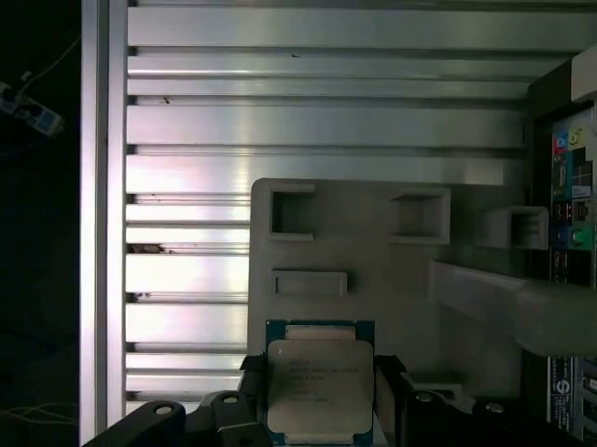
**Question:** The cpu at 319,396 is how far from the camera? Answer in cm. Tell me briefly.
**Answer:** It's about 14.4cm away.

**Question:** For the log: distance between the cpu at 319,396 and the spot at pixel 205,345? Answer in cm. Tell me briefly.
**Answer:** Somewhere around 17.5cm.

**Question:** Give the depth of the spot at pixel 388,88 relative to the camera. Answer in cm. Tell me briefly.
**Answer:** The depth is 29.5cm.

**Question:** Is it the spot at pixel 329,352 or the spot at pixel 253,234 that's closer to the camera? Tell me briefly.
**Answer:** That would be the spot at pixel 329,352.

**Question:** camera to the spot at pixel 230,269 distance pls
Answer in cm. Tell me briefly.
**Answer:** The spot at pixel 230,269 sits about 29.4cm away.

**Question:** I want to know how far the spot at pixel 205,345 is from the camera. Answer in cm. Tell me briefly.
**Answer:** The spot at pixel 205,345 sits about 29.5cm away.

